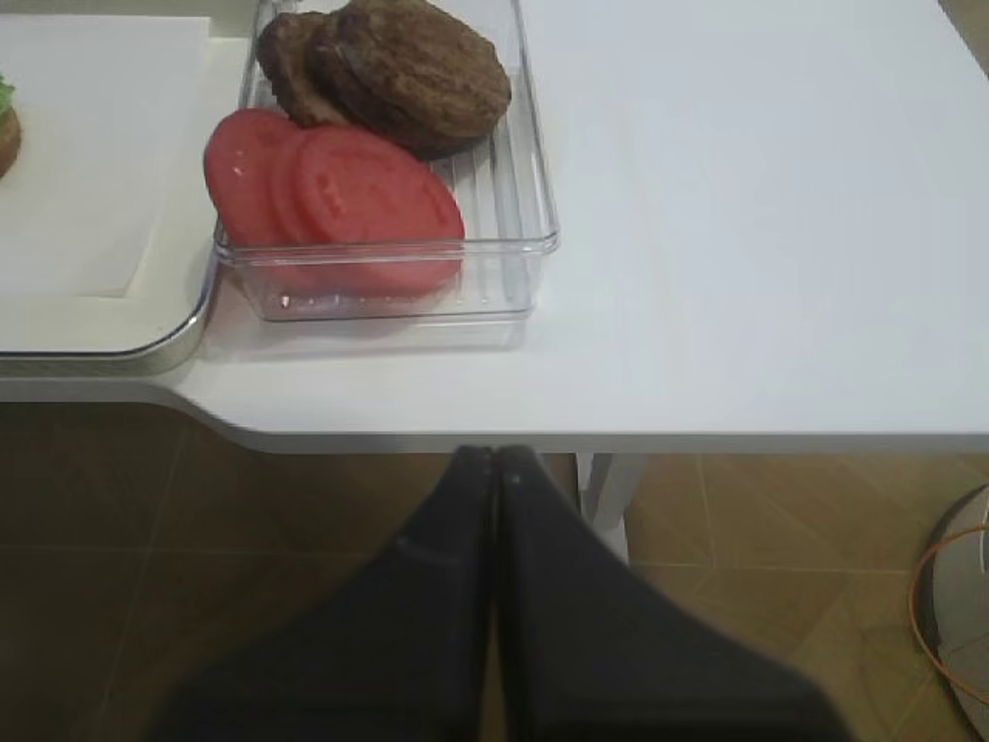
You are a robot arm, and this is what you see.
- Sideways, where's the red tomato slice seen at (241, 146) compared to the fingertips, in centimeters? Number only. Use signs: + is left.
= 10.4
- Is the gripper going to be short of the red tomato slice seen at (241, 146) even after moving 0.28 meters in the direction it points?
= nope
